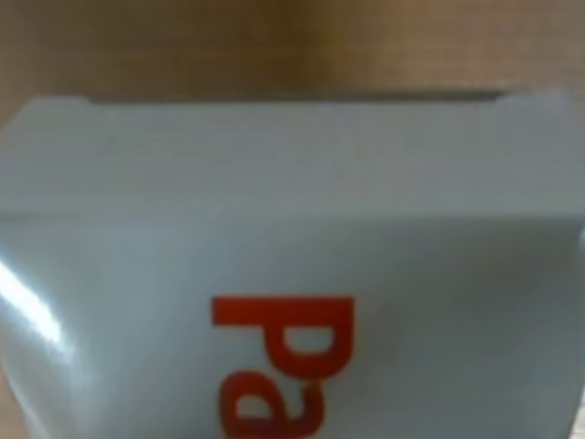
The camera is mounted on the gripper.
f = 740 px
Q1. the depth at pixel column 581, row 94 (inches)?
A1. About 4.9 inches.

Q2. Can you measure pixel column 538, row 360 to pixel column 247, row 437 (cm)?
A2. About 2.6 centimetres.

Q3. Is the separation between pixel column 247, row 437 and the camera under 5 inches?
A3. Yes.

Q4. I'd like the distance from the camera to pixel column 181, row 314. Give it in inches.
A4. About 2.4 inches.

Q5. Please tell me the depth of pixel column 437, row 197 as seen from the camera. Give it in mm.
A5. About 58 millimetres.

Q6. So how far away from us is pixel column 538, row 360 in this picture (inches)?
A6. About 2.4 inches.

